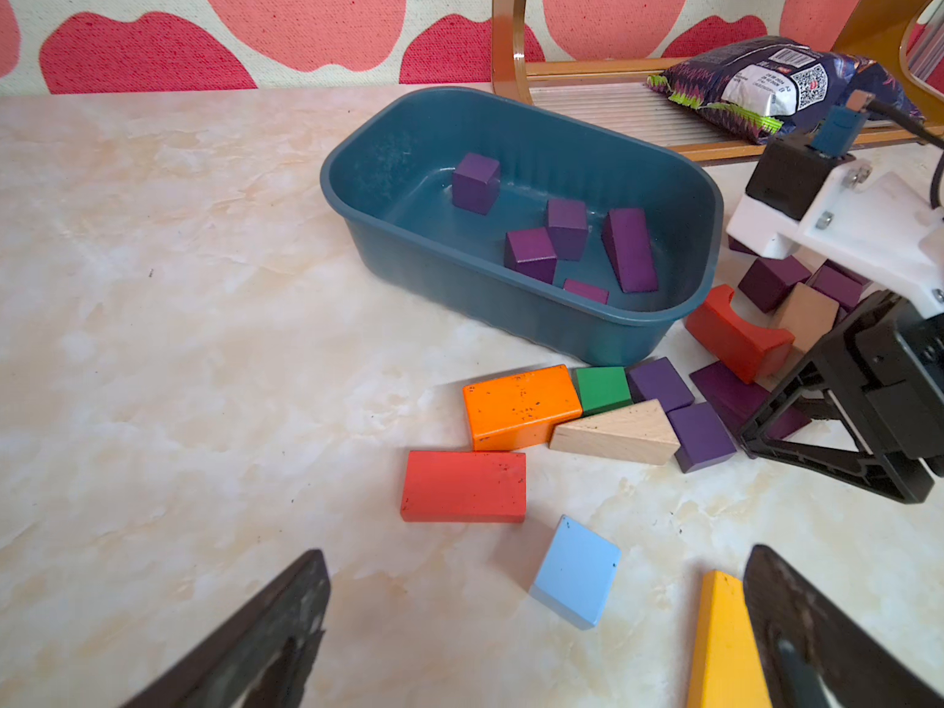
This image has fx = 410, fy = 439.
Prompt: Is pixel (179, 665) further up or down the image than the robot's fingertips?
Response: Pixel (179, 665) is further down in the image.

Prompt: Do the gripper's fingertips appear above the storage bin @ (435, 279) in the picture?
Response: No.

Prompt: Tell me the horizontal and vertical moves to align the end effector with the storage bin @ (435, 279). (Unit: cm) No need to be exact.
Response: Go 6 cm to the left and 0 cm up.

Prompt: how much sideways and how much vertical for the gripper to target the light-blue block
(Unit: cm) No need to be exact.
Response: You'd go 2 cm to the right and 7 cm down.

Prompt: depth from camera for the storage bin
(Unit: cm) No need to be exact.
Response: Somewhere near 25 cm.

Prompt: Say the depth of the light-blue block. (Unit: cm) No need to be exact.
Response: Maybe 17 cm.

